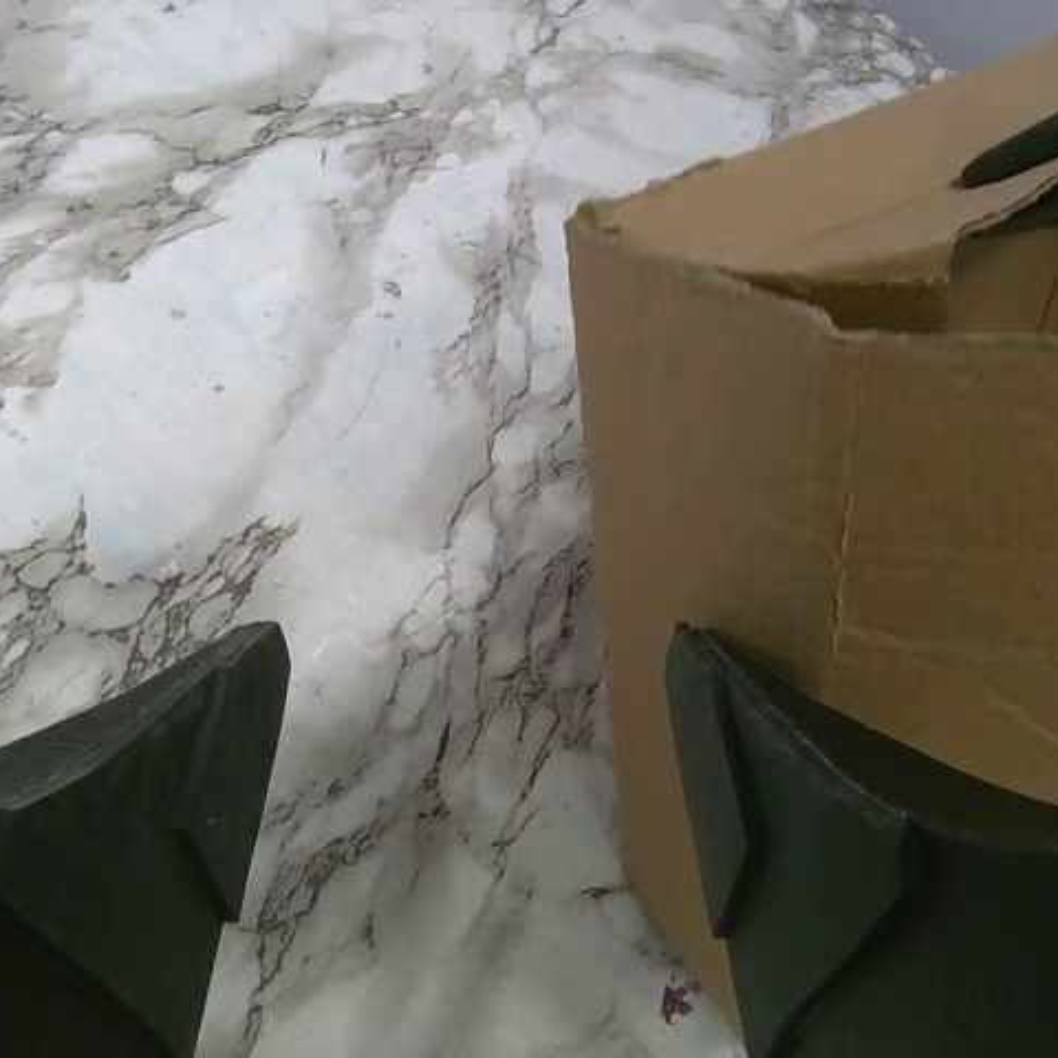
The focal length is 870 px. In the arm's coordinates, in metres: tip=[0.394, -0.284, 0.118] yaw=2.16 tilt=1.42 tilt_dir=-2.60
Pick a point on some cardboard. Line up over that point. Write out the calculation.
Cardboard: at (900, 446)
Spot straight below the gripper: (370, 792)
Gap right in the picture ≈ 0.036 m
Gap up in the picture ≈ 0.005 m
Picture right, in the arm's axes = (cos(yaw), sin(yaw)) = (cos(2.16), sin(2.16)) = (-0.556, 0.831)
Picture up, in the arm's axes = (-sin(yaw), cos(yaw)) = (-0.831, -0.556)
Move = gap right · picture right + gap up · picture up = 0.036 · (-0.556, 0.831) + 0.005 · (-0.831, -0.556) = (-0.024, 0.027) m
Target = tip + move = (0.394, -0.284) + (-0.024, 0.027) = (0.370, -0.257) m
Length of the move = √((-0.024)² + 0.027²) = 0.036 m
Lined up before the move (within 0.02 m)? 0.036 ≥ 0.02, so no
